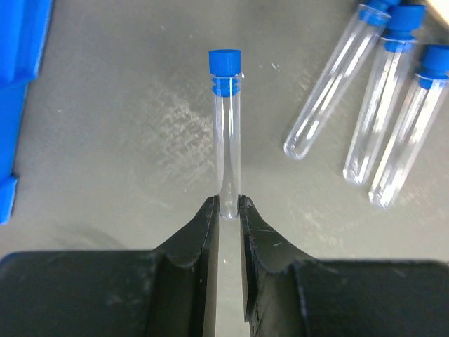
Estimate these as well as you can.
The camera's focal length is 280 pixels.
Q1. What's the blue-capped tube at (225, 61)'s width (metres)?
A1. roughly 0.012 metres

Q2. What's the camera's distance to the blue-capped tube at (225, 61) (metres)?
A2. Roughly 0.103 metres from the viewpoint.

